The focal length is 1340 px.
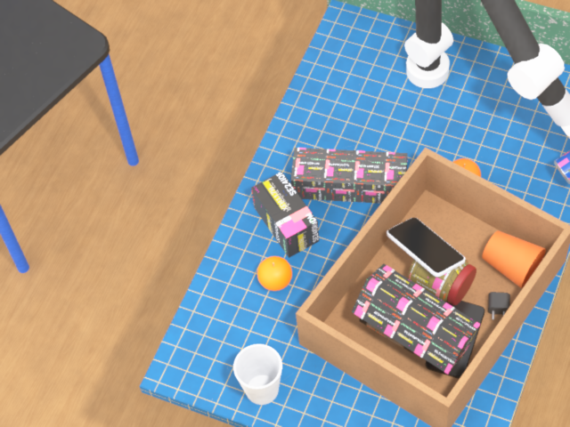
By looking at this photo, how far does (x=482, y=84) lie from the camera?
8.526 ft

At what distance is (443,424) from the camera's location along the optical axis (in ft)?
7.220

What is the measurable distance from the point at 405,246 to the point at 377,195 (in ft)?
0.566

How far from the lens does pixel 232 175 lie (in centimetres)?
324.9

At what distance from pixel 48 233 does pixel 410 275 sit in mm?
1173

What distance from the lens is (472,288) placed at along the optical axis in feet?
7.769

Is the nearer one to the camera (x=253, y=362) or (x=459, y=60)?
(x=253, y=362)

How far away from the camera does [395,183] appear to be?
241.7 centimetres

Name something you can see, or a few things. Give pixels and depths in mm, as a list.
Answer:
- cup [258,373]: 2299 mm

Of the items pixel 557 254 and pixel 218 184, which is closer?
pixel 557 254

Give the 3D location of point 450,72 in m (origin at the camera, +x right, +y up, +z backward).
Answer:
(0.324, 0.277, -2.619)

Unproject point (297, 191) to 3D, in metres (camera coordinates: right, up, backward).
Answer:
(0.022, 0.040, -2.467)

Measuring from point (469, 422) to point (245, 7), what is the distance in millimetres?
1614

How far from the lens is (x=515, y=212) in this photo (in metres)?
2.342

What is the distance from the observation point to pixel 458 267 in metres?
2.294

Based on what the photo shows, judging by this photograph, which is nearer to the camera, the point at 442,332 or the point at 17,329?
the point at 442,332

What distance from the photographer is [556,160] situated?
2385 mm

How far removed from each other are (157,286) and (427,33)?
97.6cm
